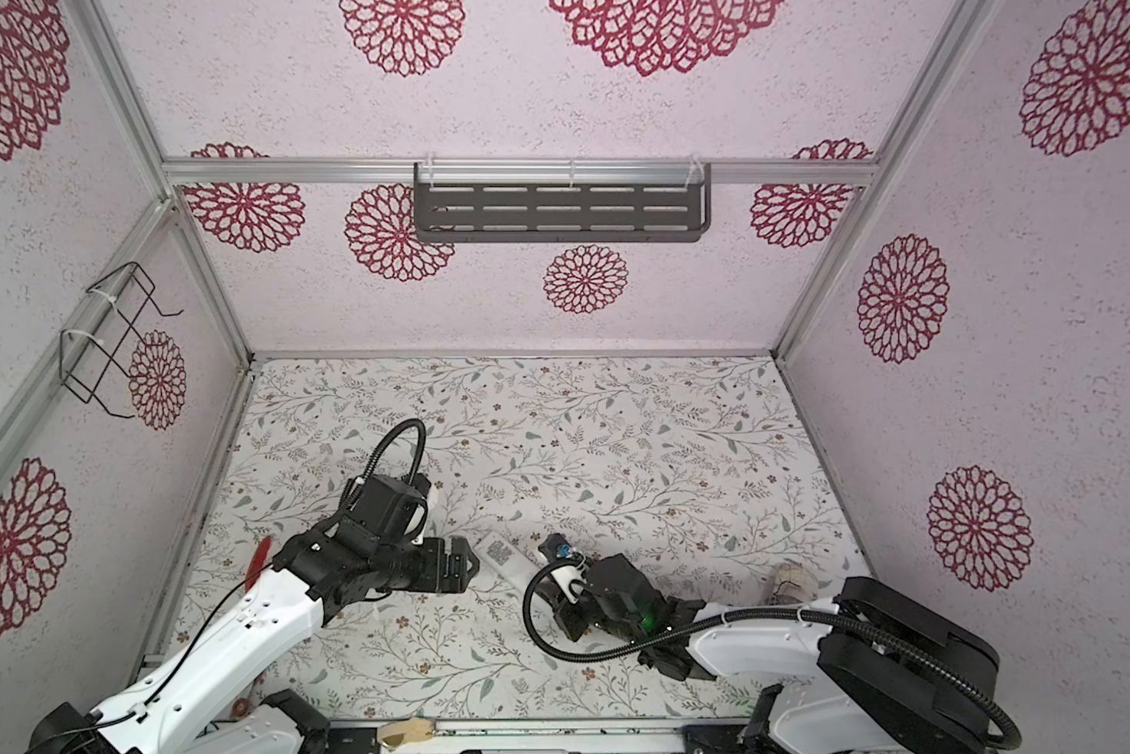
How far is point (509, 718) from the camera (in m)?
0.789
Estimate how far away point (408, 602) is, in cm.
89.5
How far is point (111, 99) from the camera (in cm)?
83.7
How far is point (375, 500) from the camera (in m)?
0.608
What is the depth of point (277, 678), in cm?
82.3
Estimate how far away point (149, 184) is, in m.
0.938
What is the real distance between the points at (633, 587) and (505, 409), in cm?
54.8
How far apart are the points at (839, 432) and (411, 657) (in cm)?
89.3
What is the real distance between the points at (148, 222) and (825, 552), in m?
1.234
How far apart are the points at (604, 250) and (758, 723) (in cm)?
80.7
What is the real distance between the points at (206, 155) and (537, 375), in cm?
71.7
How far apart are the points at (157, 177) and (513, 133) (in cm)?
58.5
